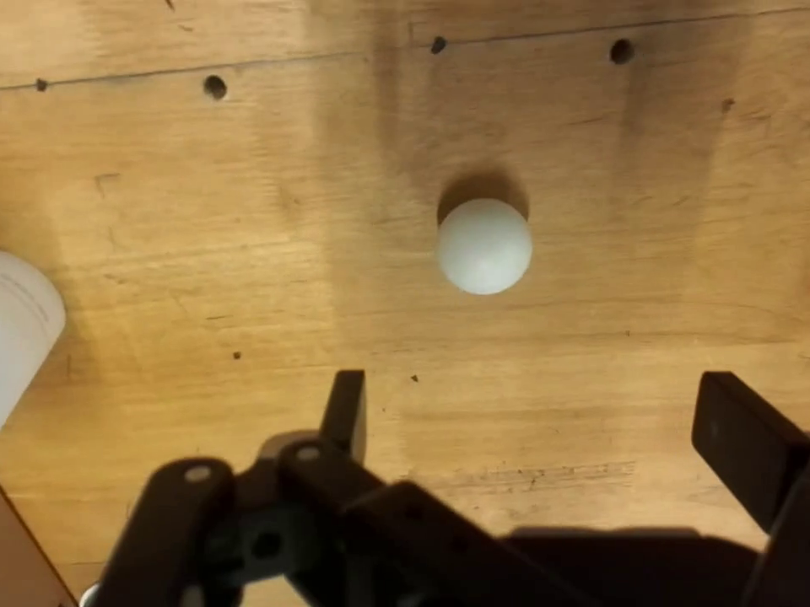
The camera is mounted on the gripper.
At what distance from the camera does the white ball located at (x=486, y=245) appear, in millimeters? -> 241 mm
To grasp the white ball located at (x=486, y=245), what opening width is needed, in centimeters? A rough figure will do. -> 4 cm
